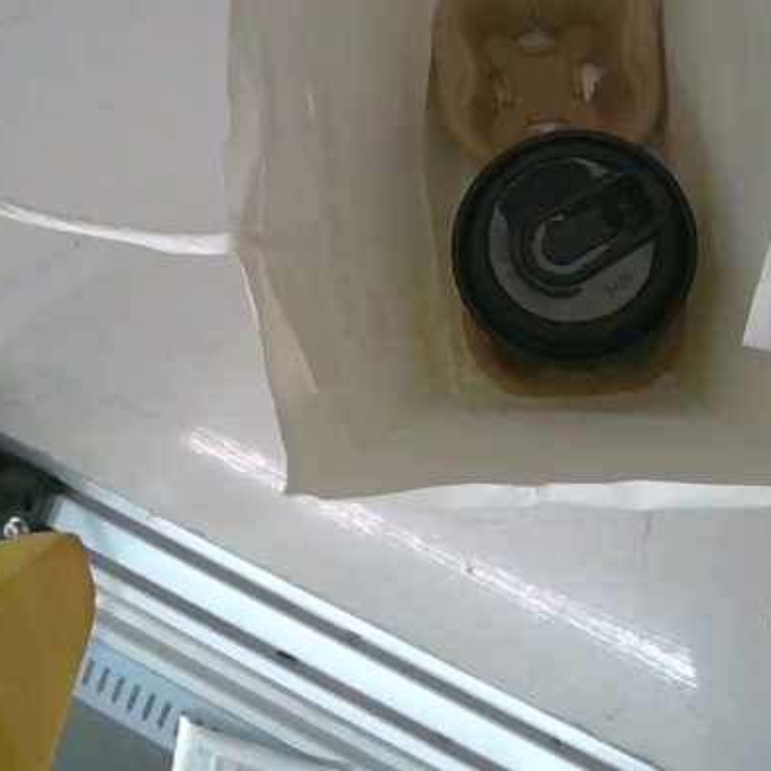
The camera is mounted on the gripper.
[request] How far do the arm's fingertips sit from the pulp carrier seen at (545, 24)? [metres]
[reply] 0.357
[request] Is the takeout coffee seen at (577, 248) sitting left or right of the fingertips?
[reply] right
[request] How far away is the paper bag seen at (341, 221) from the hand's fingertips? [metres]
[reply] 0.166
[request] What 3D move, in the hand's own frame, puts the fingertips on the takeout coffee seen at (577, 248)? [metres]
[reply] right: 0.050, down: 0.034 and forward: 0.183
